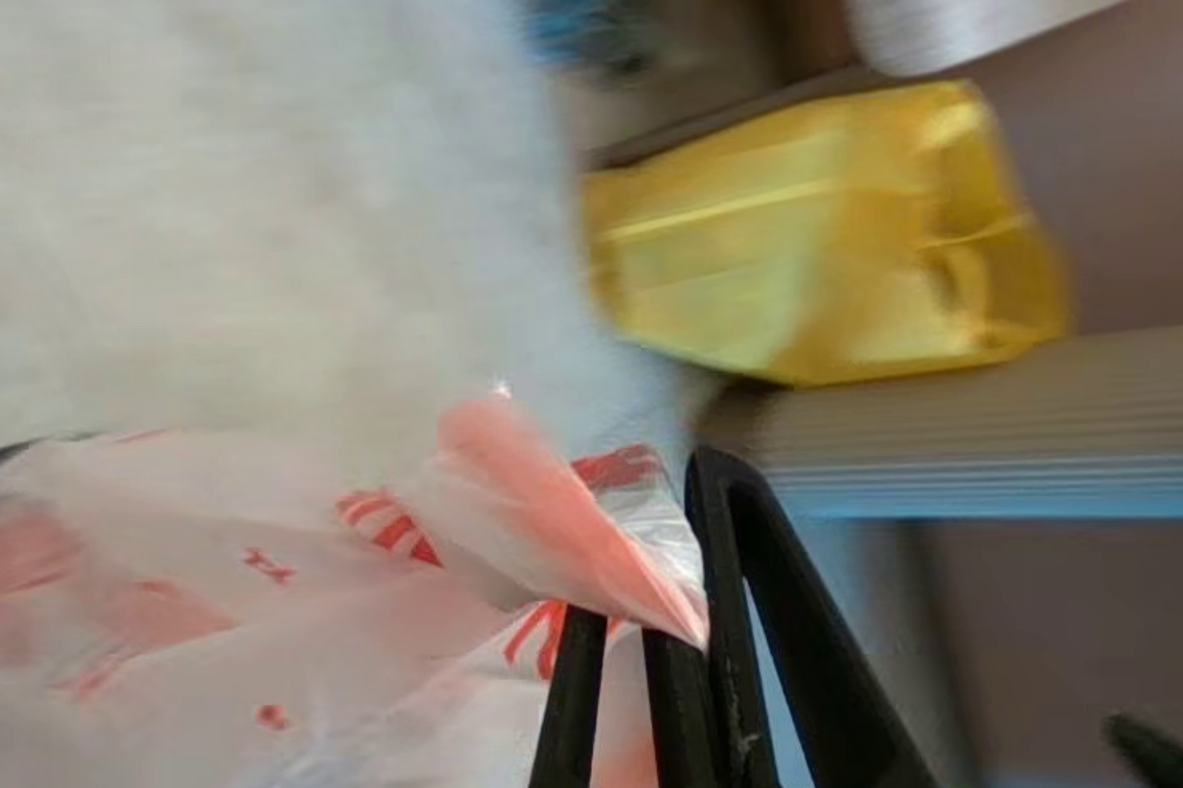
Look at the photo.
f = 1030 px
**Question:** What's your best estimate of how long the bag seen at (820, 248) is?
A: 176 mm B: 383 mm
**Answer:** B: 383 mm

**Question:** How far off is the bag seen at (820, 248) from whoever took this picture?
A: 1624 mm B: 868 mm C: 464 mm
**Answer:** B: 868 mm

